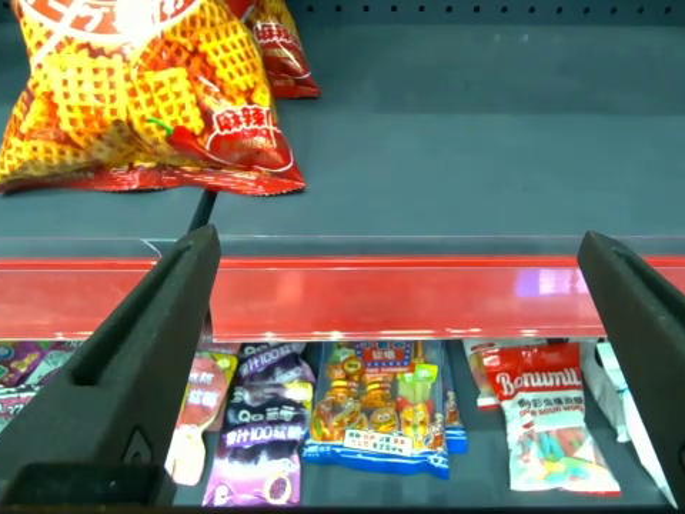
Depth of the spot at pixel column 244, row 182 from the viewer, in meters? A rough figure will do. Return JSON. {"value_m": 0.23}
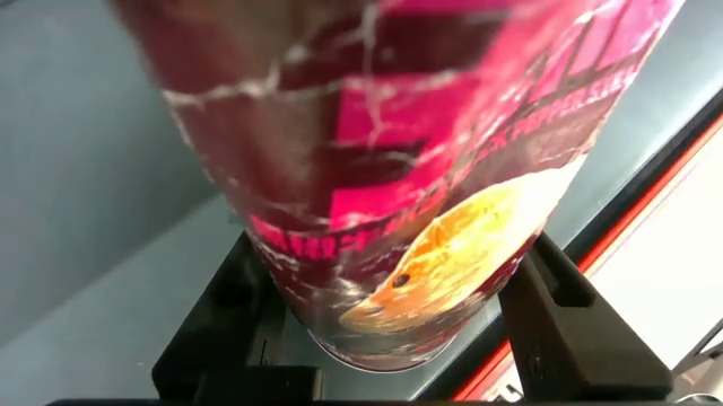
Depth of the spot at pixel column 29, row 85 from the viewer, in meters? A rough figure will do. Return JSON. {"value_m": 0.19}
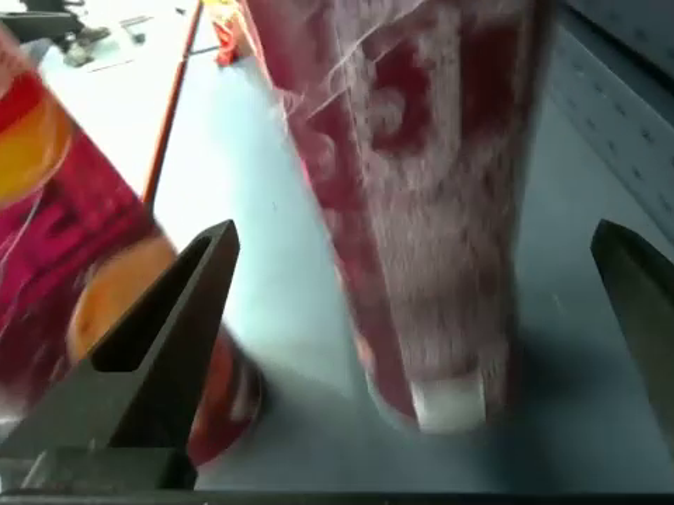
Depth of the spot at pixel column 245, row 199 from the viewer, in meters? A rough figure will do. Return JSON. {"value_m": 0.31}
